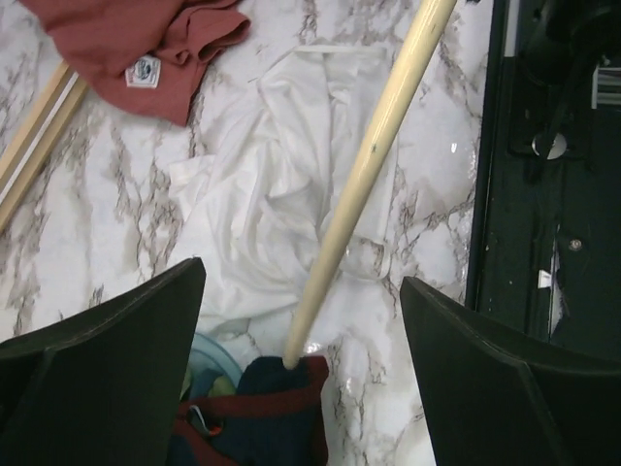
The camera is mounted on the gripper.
> Guess how far the point at column 532, row 130 is from the lens.
1. 0.19m
2. 0.72m
3. 0.37m
3. 0.37m
> Find the depth of the point at column 474, row 320.
1. 0.03m
2. 0.05m
3. 0.10m
4. 0.18m
3. 0.10m
> Which of the two, the point at column 425, row 116 or the point at column 40, row 340, is further from the camera?
1. the point at column 425, row 116
2. the point at column 40, row 340
1. the point at column 425, row 116
> how far is the point at column 77, row 267 from the point at column 425, row 116 in real life
1. 0.89m
2. 0.09m
3. 0.20m
4. 0.42m
4. 0.42m
> Looking at this photo, would you say the point at column 77, row 267 is nearer to the camera than the point at column 355, row 400?
1. No
2. Yes
1. No
> the depth at the point at column 118, row 107?
1. 0.22m
2. 0.44m
2. 0.44m
